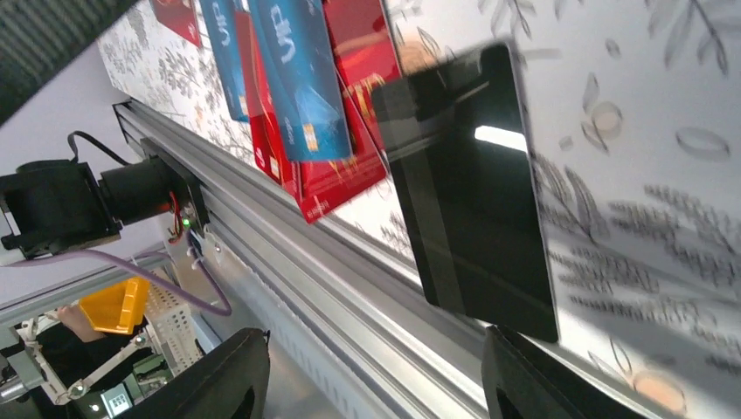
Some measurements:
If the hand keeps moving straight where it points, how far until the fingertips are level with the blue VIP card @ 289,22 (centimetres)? 9.1cm
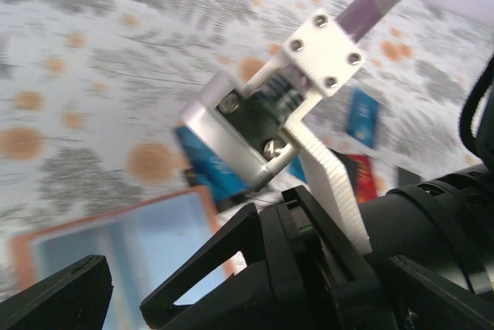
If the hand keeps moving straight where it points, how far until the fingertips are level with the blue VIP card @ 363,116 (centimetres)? 33.7cm
